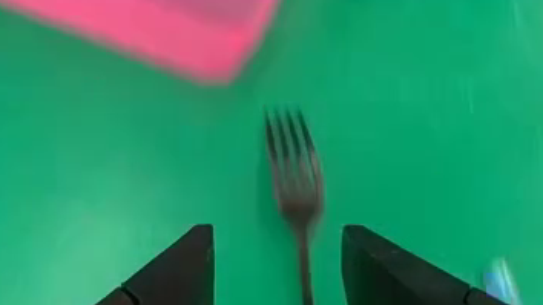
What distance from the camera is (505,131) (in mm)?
305

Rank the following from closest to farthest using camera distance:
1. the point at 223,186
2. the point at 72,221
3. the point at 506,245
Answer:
the point at 72,221, the point at 223,186, the point at 506,245

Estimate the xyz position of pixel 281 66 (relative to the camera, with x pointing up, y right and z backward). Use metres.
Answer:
(0.049, 0.005, -0.288)

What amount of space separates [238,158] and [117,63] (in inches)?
3.34

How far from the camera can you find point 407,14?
31.7 centimetres

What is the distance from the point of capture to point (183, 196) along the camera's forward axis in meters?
0.253

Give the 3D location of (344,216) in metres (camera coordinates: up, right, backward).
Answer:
(-0.034, 0.038, -0.268)

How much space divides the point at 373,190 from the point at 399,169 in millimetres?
21

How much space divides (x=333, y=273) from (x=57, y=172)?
5.91 inches

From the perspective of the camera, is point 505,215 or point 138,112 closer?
point 138,112

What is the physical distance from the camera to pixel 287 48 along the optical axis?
29.3 centimetres

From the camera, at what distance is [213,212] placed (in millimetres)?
254

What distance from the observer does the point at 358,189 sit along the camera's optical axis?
27.4 cm

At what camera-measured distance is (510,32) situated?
1.078 feet

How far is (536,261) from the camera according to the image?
283 mm

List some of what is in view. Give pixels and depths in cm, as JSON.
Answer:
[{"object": "dark fork", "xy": [298, 193], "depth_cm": 26.0}]
